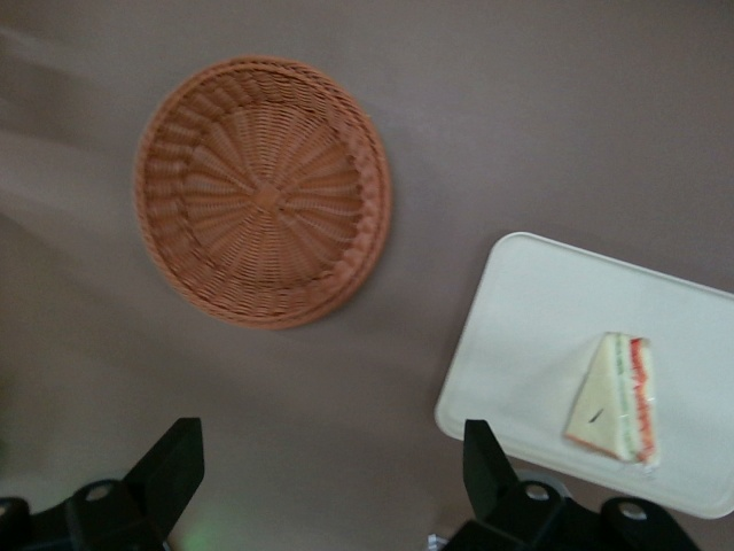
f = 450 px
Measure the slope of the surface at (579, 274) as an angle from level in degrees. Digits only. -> 0
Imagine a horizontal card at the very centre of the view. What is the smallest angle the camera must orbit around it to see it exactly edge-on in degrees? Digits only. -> 79
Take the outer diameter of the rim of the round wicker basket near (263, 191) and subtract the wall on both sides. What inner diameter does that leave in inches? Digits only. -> 10.8
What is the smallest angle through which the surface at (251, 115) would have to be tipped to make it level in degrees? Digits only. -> 4
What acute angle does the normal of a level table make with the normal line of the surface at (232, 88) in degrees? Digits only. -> 60
